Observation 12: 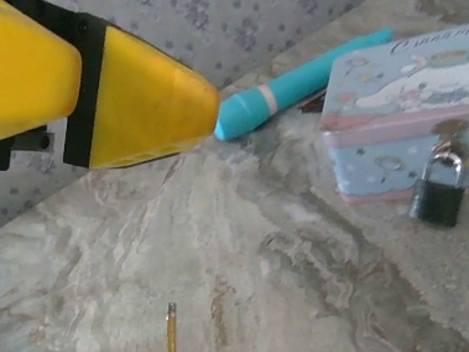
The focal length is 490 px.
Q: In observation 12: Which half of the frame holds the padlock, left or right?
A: right
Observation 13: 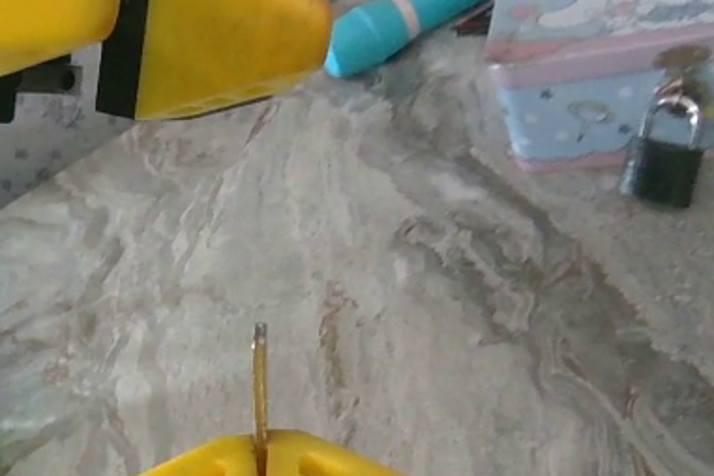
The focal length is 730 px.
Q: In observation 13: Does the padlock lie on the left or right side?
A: right
